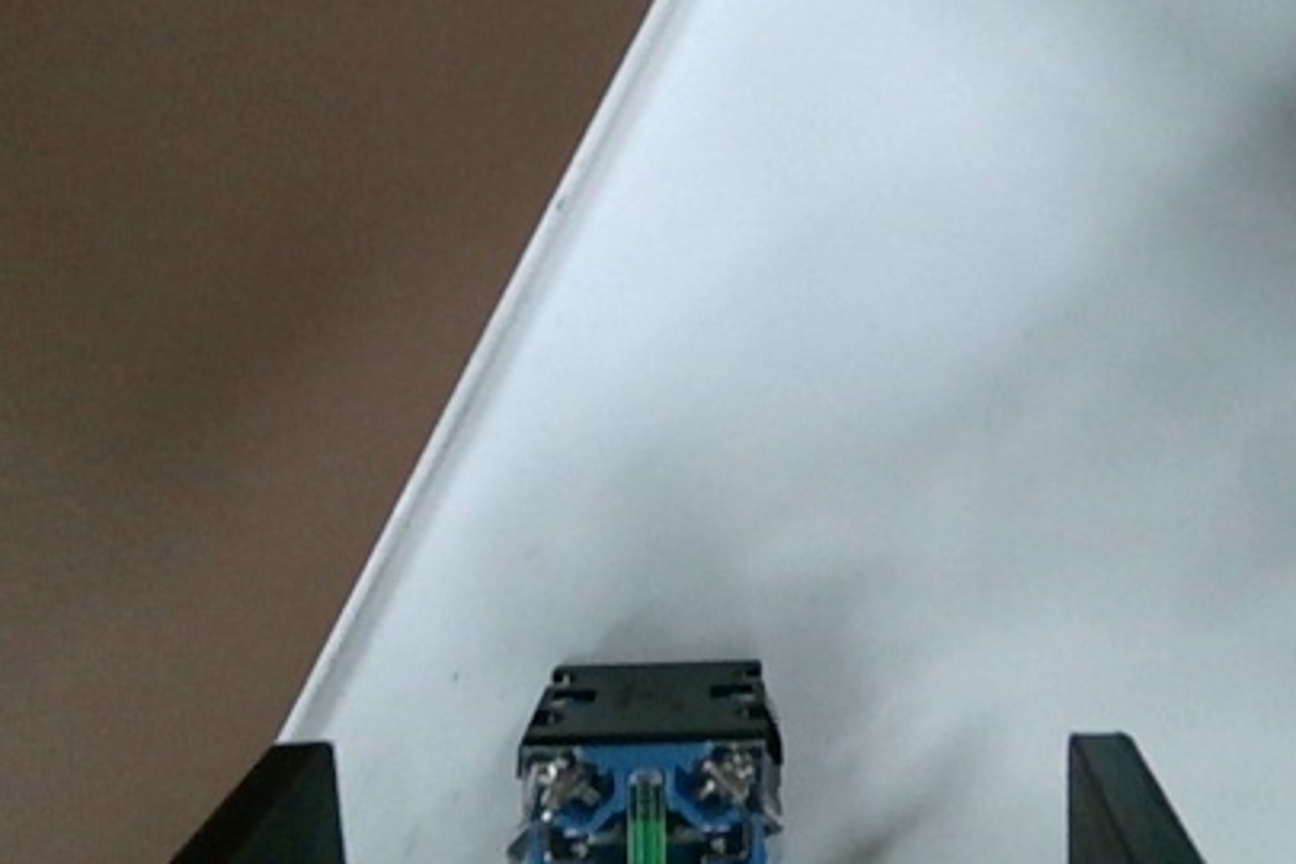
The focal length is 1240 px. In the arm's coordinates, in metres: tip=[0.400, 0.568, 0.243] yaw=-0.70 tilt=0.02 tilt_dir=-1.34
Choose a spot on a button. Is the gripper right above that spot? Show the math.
Button: at (654, 830)
Where the gripper would land: (708, 698)
Gap right in the picture ≈ -0.008 m
Gap up in the picture ≈ -0.016 m
Picture right, in the arm's axes = (cos(yaw), sin(yaw)) = (cos(-0.70), sin(-0.70)) = (0.765, -0.644)
Picture up, in the arm's axes = (-sin(yaw), cos(yaw)) = (0.644, 0.765)
Move = gap right × picture right + gap up × picture up = -0.008 × (0.765, -0.644) + (-0.016) × (0.644, 0.765) = (-0.016, -0.007) m
New position = tip + move = (0.400, 0.568) + (-0.016, -0.007) = (0.384, 0.561) m
Distance to move = √((-0.016)² + (-0.007)²) = 0.017 m
Lined up (within 0.02 m)? 0.017 < 0.02, so yes
